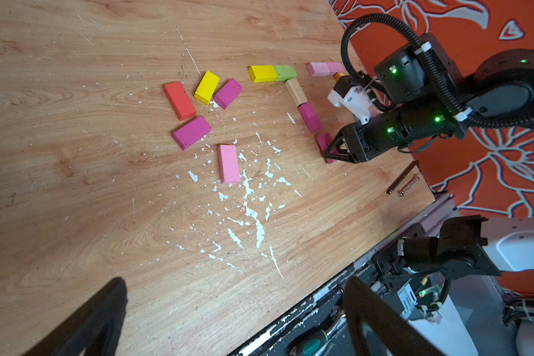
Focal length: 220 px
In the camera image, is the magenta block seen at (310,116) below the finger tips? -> No.
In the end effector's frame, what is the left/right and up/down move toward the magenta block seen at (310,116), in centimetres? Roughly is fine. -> Go 17 cm right and 4 cm down.
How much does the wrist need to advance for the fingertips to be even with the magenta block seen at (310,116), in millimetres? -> The magenta block seen at (310,116): 409 mm.
